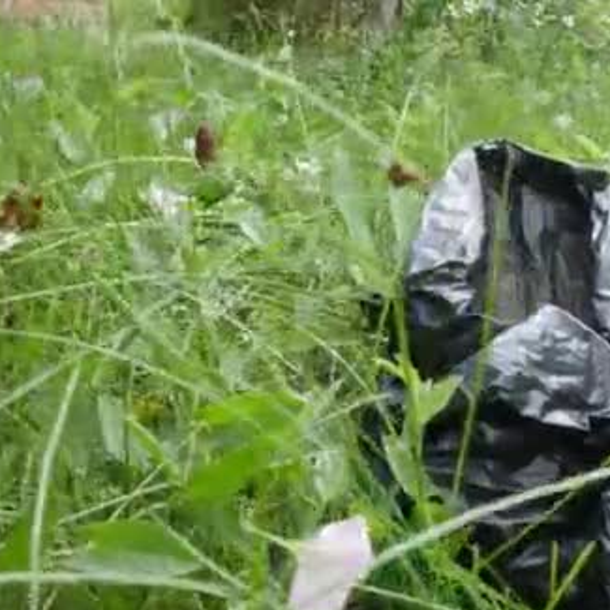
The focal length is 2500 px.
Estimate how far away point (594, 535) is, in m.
1.34
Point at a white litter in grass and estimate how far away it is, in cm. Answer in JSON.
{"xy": [329, 571], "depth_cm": 109.3}
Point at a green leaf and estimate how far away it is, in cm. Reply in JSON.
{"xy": [134, 549], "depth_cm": 109.3}
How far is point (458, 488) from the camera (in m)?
1.39
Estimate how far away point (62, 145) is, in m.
1.74
